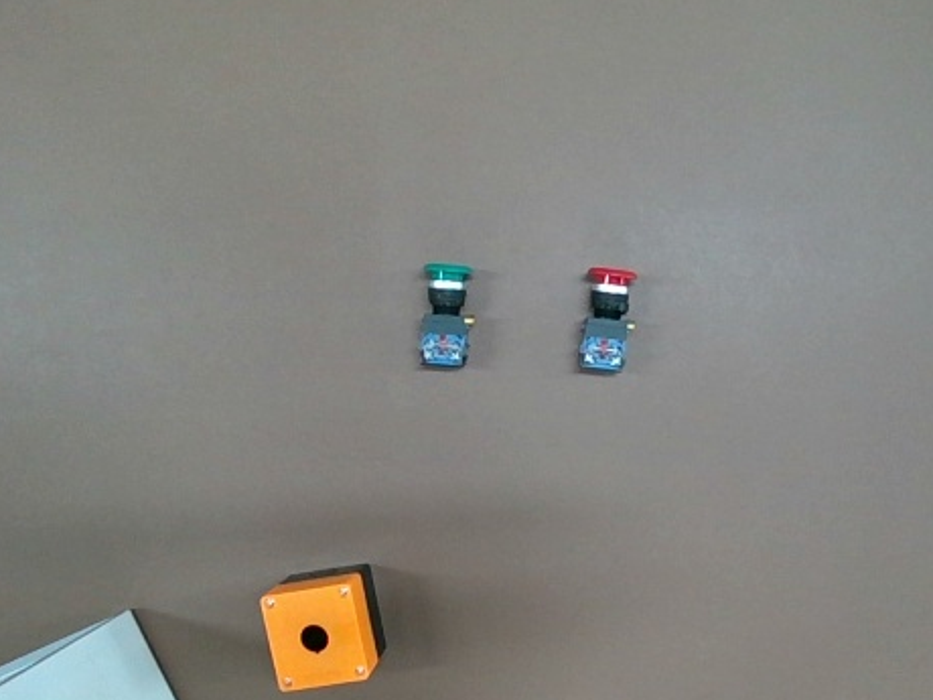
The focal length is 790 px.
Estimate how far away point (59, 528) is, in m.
0.66
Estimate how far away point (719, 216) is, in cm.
61.4
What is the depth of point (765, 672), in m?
0.66
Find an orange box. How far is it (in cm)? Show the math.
Position in the image: (323, 615)
Edge pixels: (267, 639), (381, 617)
Size in the image = √((381 − 267)² + (639 − 617)²) = 116 px
Actual size ≈ 8.8 cm
Depth = focal length × actual size ÷ size in the image = 790 × 8.8 ÷ 116 = 59.9 cm
